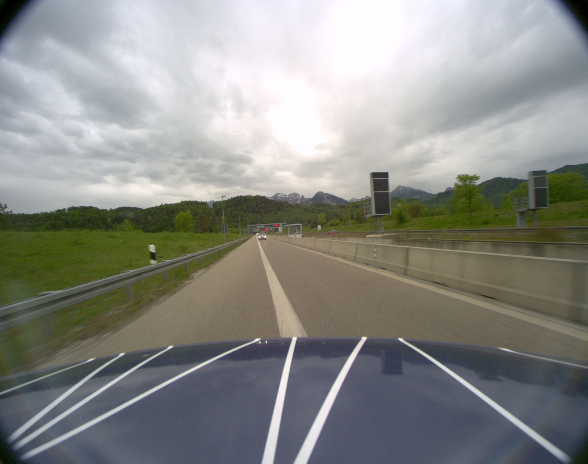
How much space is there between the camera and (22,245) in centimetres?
1070

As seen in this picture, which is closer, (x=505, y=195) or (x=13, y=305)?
(x=13, y=305)

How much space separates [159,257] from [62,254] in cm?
481

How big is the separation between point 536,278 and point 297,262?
859 cm

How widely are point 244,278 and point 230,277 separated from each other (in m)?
0.70

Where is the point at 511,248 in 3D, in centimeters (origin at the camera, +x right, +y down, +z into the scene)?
(738, 47, 704)

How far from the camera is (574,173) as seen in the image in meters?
29.2

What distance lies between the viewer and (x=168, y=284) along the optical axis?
740cm

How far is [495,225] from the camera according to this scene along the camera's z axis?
25.0 metres

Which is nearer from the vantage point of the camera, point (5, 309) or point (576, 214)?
point (5, 309)

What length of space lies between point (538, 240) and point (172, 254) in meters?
20.8

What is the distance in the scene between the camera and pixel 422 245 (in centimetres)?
1078

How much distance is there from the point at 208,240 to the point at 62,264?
26.0m

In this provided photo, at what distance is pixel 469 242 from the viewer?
28.5 ft

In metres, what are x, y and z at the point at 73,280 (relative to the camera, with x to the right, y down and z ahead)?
(-8.43, 1.74, 7.86)

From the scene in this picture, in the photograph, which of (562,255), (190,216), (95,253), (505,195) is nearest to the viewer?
(562,255)

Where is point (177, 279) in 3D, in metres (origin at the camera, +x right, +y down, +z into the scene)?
(-4.42, 1.67, 7.73)

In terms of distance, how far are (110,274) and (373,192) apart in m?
15.9

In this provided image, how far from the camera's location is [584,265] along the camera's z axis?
17.8 feet

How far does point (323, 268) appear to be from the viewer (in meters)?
9.20

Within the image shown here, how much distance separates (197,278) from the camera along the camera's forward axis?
8.32 meters

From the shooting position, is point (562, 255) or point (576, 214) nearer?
point (562, 255)

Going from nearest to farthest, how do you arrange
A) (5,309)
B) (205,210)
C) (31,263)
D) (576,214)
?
1. (5,309)
2. (31,263)
3. (576,214)
4. (205,210)
